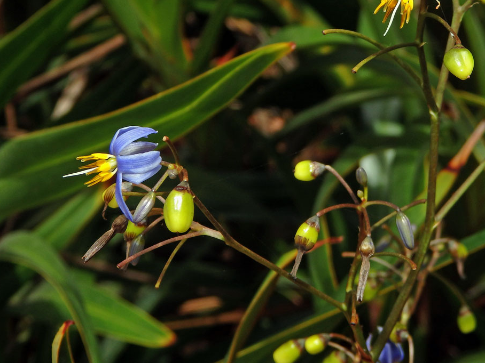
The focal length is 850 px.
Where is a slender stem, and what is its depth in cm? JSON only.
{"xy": [264, 260], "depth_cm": 16.2}
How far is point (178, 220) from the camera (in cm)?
14.8
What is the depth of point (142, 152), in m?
0.155
